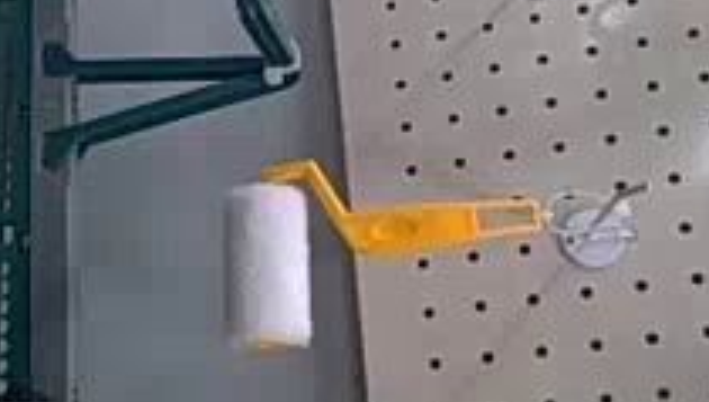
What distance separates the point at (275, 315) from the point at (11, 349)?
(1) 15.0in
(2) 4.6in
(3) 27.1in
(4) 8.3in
(2) 4.6in
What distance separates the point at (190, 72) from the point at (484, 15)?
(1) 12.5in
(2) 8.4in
(2) 8.4in
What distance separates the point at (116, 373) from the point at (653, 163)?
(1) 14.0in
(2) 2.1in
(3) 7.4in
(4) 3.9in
(1) 14.0in
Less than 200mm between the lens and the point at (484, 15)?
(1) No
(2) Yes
(1) No
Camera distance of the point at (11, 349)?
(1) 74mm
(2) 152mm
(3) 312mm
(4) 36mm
(3) 312mm
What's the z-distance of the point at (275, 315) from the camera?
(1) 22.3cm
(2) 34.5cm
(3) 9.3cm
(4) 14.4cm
(2) 34.5cm
